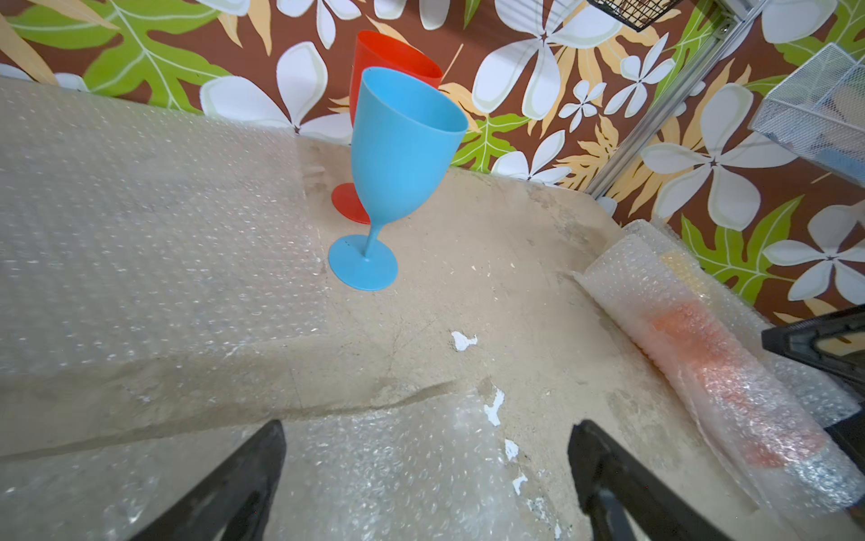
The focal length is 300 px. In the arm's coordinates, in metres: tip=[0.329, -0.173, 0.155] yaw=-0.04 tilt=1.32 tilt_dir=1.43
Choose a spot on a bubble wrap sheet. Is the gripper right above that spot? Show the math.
Bubble wrap sheet: pixel (770, 444)
Where the gripper would land: (343, 527)
Gap right in the image ≈ 0.414 m
Gap up in the image ≈ 0.081 m
Image right, in the arm's axes = (cos(yaw), sin(yaw)) = (cos(-0.04), sin(-0.04)) = (0.999, -0.040)
Image up, in the arm's axes = (-sin(yaw), cos(yaw)) = (0.040, 0.999)
Move = gap right × image right + gap up × image up = 0.414 × (0.999, -0.040) + 0.081 × (0.040, 0.999) = (0.417, 0.064) m
Goal = tip + move = (0.329, -0.173) + (0.417, 0.064) = (0.746, -0.109) m
Distance to move = √(0.417² + 0.064²) = 0.422 m
Lined up (within 0.02 m)? 0.422 ≥ 0.02, so no
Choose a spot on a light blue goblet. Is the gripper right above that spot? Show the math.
Light blue goblet: pixel (410, 125)
Where the gripper would land: (343, 527)
Gap right in the image ≈ -0.025 m (measured in the arm's xy plane; from this camera angle, the point appears right of the landing spot)
Gap up in the image ≈ 0.158 m
Image right, in the arm's axes = (cos(yaw), sin(yaw)) = (cos(-0.04), sin(-0.04)) = (0.999, -0.040)
Image up, in the arm's axes = (-sin(yaw), cos(yaw)) = (0.040, 0.999)
Move = gap right × image right + gap up × image up = -0.025 × (0.999, -0.040) + 0.158 × (0.040, 0.999) = (-0.019, 0.159) m
Goal = tip + move = (0.329, -0.173) + (-0.019, 0.159) = (0.310, -0.014) m
Distance to move = √((-0.019)² + 0.159²) = 0.160 m
Lined up (within 0.02 m)? 0.160 ≥ 0.02, so no
